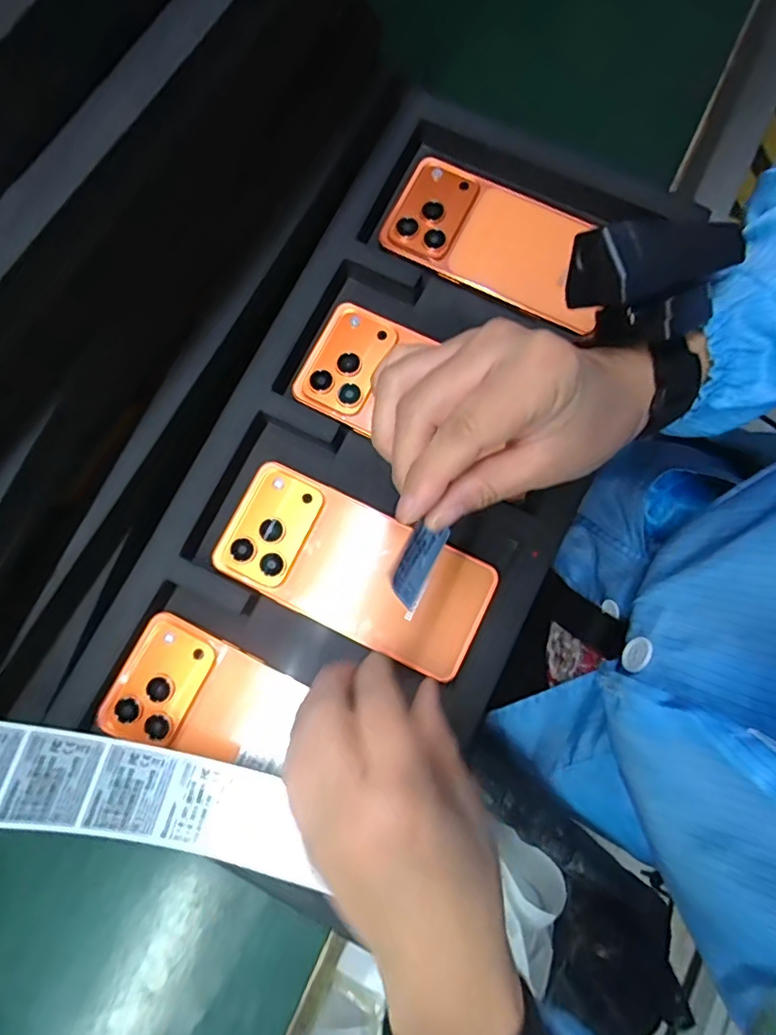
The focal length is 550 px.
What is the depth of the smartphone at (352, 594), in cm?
33.5
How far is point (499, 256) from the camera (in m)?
0.367
